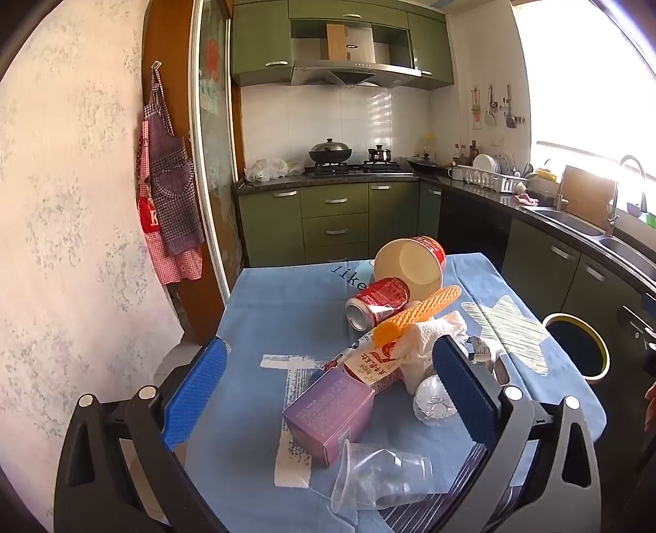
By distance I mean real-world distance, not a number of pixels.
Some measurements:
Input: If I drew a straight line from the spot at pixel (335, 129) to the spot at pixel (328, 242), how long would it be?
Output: 3 ft
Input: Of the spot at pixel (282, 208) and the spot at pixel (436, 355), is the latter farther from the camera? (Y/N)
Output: N
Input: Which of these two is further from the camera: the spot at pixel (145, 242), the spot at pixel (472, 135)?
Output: the spot at pixel (472, 135)
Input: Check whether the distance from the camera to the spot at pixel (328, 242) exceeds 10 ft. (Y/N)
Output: N
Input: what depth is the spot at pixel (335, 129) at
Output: 6 ft
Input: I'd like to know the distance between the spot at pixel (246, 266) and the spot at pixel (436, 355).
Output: 6 ft
